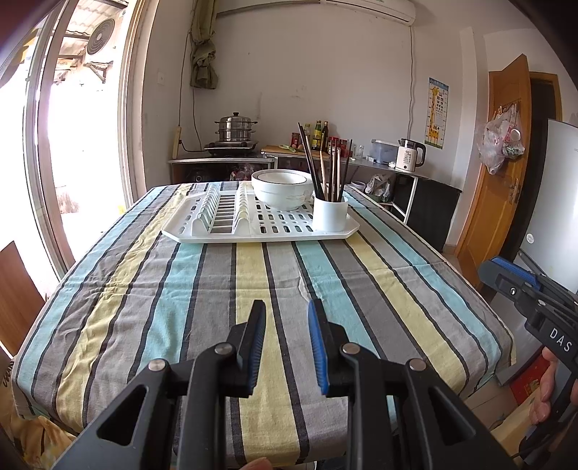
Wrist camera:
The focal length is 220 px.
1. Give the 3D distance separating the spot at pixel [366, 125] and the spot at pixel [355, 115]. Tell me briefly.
About 0.12 m.
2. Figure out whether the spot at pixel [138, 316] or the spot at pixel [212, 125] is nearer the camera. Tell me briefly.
the spot at pixel [138, 316]
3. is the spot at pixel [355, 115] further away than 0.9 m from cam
Yes
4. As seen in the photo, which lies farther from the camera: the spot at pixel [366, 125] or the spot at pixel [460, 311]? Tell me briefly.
My answer is the spot at pixel [366, 125].
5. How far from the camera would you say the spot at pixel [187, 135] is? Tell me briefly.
Depth: 1.33 m.
